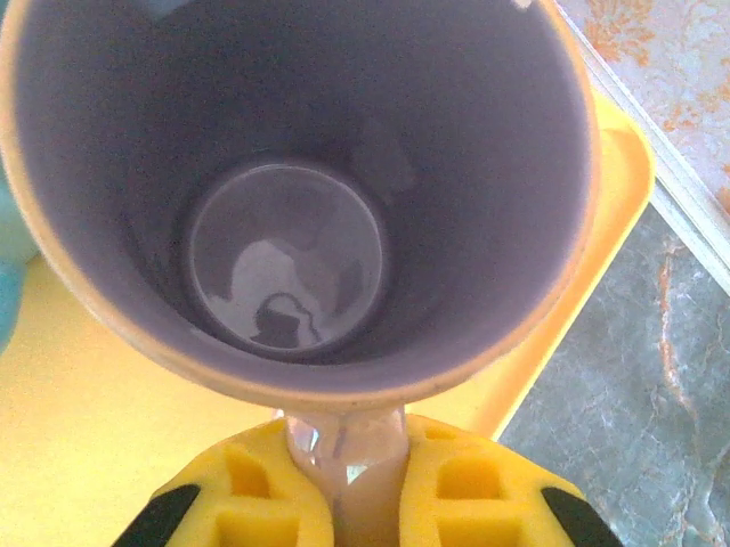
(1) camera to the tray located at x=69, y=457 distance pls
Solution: 17.4 centimeters
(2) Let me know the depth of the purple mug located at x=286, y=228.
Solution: 14.4 centimeters
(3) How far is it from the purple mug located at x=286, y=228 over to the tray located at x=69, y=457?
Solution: 13.1 centimeters
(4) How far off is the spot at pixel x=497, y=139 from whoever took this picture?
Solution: 8.8 centimeters
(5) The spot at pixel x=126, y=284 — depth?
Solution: 6.3 centimeters
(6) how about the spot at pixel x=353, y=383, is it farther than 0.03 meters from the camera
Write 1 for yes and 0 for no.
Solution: 1
